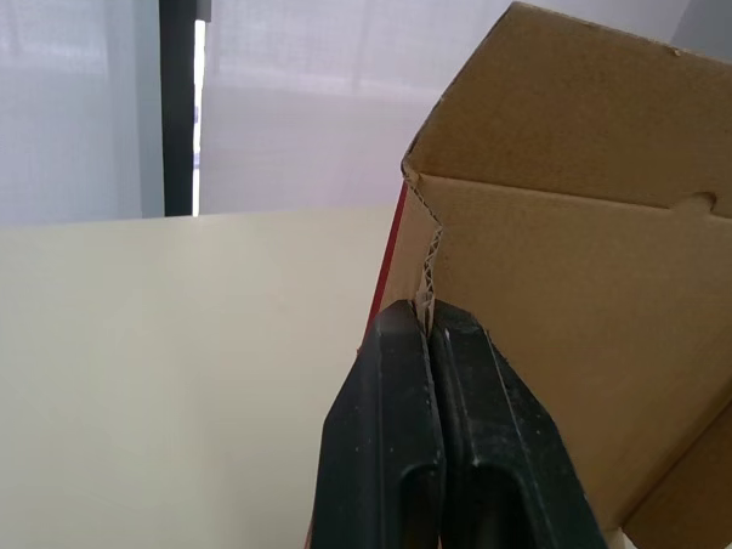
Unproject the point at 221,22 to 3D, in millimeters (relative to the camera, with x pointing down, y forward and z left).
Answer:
(-317, 600, 181)

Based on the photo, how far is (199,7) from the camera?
0.581m

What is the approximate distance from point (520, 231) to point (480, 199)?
0.65 inches

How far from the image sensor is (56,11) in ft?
1.690

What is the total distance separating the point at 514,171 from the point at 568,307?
0.054 m

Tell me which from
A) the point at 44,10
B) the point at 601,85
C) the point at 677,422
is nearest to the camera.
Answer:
the point at 601,85

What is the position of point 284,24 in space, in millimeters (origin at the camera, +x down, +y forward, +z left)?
(-334, 638, 109)

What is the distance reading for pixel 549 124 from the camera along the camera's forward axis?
0.308 feet

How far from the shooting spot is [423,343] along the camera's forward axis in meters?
0.075

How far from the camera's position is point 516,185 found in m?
0.104

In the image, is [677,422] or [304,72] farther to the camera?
[304,72]

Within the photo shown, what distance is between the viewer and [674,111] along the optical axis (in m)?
0.100

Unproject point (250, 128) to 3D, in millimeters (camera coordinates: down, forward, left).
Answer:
(-211, 695, 166)

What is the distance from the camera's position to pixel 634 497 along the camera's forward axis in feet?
0.829

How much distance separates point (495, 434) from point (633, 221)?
0.089 m

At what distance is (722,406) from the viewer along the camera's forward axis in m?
0.223

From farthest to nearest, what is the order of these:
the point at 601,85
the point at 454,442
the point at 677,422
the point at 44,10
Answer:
the point at 44,10
the point at 677,422
the point at 601,85
the point at 454,442

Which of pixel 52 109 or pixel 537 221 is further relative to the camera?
pixel 52 109

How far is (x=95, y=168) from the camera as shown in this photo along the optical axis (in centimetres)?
61.3

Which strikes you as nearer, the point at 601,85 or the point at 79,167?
the point at 601,85

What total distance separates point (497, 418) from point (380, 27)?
2.433 feet

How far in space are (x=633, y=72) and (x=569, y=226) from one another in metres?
0.038

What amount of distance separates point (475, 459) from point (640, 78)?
80mm
